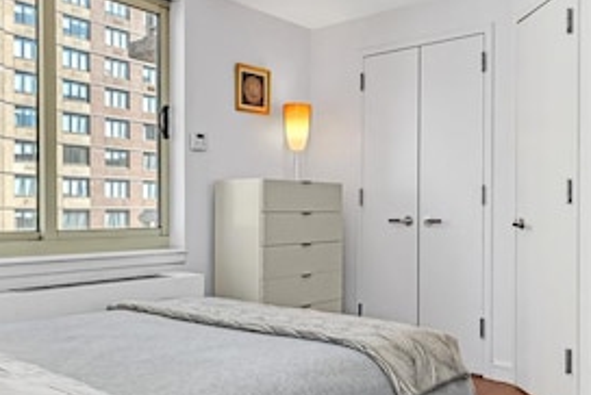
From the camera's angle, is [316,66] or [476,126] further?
[316,66]

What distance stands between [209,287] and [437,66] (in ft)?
6.45

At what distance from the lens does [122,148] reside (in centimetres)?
367

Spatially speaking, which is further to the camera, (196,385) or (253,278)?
(253,278)

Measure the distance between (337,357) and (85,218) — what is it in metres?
2.05

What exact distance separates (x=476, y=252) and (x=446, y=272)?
0.25 meters

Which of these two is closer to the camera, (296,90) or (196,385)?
(196,385)

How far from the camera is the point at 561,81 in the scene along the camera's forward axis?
3.08 metres

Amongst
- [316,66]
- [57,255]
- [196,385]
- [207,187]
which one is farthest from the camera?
[316,66]

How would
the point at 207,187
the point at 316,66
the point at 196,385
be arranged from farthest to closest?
the point at 316,66, the point at 207,187, the point at 196,385

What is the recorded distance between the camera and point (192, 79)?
3.90 m

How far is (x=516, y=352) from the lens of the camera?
360cm

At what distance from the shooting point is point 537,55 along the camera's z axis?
3317mm

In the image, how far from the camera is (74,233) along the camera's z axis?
344 cm

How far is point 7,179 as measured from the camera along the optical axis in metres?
3.17

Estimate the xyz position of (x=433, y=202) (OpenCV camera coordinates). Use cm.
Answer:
(88, 4, 408)

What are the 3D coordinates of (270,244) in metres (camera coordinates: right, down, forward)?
(-0.13, 0.27, 3.71)

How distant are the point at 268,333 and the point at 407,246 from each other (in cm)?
219

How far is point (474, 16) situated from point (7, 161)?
8.87 feet

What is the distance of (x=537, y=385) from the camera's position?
10.8ft

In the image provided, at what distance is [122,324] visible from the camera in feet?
7.94

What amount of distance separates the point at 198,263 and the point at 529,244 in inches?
74.4

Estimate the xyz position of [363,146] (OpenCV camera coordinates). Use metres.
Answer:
(0.47, -0.34, 4.42)
